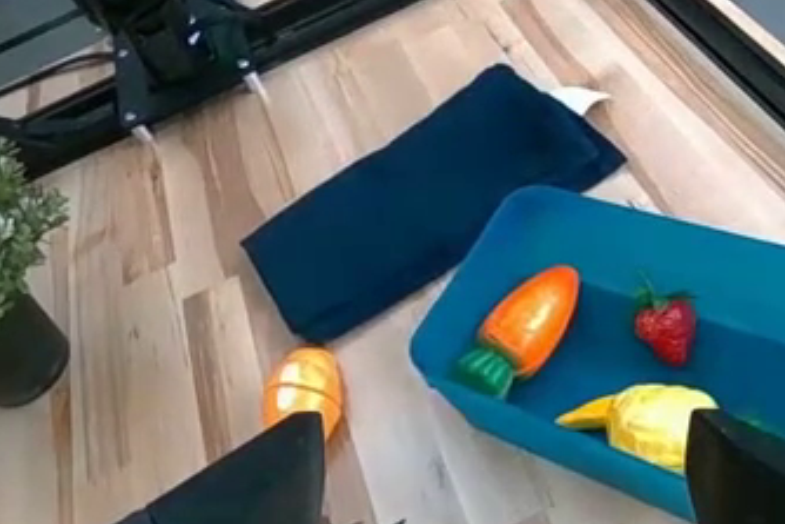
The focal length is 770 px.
Which sits nearest the claw tips: the yellow lemon at (642, 419) or the small strawberry at (663, 327)? -> the yellow lemon
The orange carrot at (527, 323) - right of the hand or not? -> yep
